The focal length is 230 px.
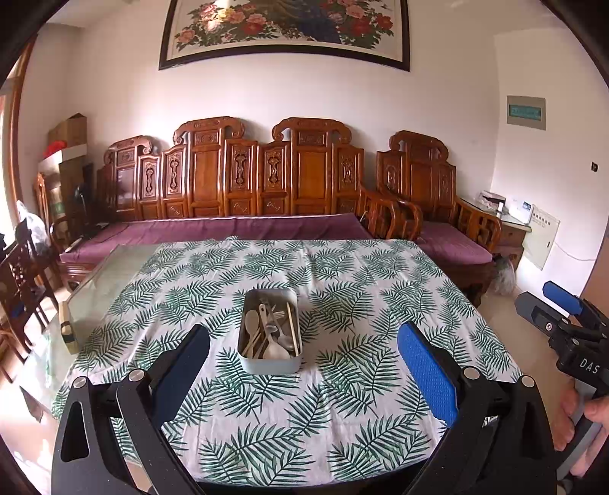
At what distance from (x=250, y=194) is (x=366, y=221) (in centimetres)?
75.6

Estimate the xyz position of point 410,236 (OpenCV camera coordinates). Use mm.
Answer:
(522, -113, 1066)

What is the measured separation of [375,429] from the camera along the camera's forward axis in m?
0.308

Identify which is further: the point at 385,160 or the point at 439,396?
the point at 385,160

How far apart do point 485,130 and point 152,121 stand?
8.914ft

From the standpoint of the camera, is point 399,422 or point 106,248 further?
point 106,248

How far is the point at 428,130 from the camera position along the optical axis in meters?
1.396

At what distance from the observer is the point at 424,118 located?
4.440ft

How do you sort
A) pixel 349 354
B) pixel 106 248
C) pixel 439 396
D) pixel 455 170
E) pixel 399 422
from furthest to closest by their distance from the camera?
pixel 455 170, pixel 106 248, pixel 349 354, pixel 399 422, pixel 439 396

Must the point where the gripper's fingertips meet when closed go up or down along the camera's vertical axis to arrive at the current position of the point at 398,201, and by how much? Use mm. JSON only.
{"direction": "up", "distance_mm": 329}

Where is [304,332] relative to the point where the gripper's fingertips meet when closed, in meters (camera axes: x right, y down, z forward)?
(0.001, 0.130, 0.383)

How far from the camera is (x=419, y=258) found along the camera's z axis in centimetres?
84.2

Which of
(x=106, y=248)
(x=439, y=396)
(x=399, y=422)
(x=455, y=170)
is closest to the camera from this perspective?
(x=439, y=396)

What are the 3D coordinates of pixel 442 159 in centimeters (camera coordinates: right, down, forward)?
(106.1, -76.2, 144.8)

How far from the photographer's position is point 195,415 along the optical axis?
1.020 feet

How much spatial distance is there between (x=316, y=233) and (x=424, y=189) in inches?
36.94

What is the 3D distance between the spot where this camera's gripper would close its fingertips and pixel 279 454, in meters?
0.305

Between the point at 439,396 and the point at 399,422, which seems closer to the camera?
the point at 439,396

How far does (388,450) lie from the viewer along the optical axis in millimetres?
268

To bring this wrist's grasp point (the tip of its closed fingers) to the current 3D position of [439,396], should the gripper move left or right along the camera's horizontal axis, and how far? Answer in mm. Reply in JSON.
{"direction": "right", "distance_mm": 53}

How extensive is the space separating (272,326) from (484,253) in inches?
53.01

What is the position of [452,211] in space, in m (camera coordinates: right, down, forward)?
(1.157, -0.375, 1.535)

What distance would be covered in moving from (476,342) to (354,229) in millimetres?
956

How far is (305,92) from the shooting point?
4.143ft

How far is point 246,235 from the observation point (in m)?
1.206

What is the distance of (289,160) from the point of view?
4.640 feet

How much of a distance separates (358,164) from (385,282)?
103.9cm
